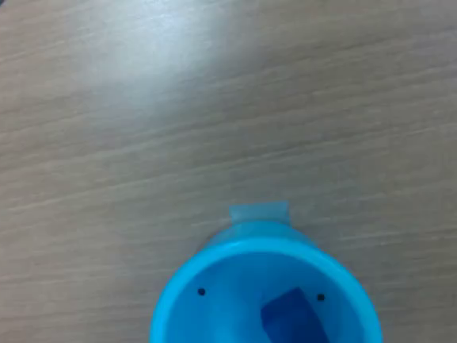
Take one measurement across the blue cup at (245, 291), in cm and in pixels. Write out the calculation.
Real span ≈ 8.6 cm
Edge pixels: (162, 291), (364, 291)
Span in pixels = 364 - 162 = 202 px
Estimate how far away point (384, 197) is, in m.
0.267
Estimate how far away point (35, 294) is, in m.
0.299
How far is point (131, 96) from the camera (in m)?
0.273
